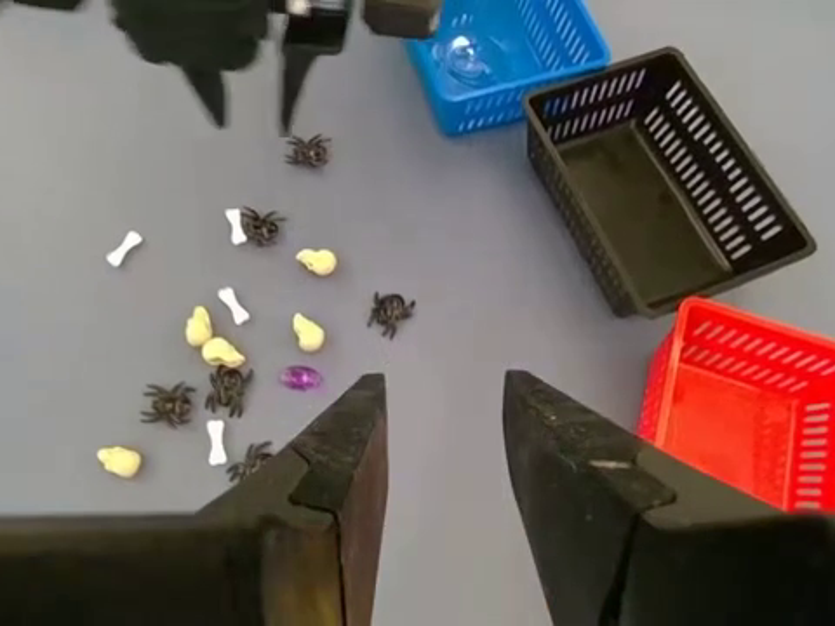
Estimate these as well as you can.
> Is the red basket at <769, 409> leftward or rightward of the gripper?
Easy: right.
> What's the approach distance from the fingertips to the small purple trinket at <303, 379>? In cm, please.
About 20.3 centimetres.
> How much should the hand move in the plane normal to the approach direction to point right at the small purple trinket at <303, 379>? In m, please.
The gripper should go 0.060 metres left and 0.099 metres down.
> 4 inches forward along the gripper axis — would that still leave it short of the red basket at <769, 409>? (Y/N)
Y
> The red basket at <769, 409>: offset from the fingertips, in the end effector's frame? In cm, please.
Measured from the fingertips in the end effector's frame, the red basket at <769, 409> lies 21.6 centimetres right, 11.5 centimetres down and 19.5 centimetres forward.
